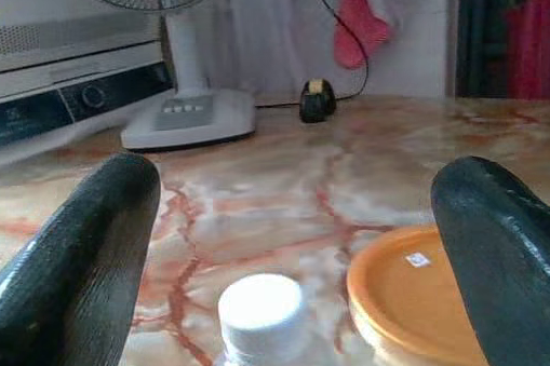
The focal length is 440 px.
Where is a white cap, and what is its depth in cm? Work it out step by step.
Pixel: (263, 315)
Endpoints: (221, 319), (306, 315)
Span in pixels = √((306 − 221)² + (319 − 315)²) = 85 px
Physical span ≈ 2.8 cm
Distance from the camera = focal length × physical span ÷ span in pixels = 440 × 2.8 ÷ 85 = 14.5 cm
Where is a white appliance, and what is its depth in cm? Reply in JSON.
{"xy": [32, 66], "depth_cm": 92.9}
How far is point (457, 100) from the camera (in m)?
0.828
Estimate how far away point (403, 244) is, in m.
0.306
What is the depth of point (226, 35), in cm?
113.2
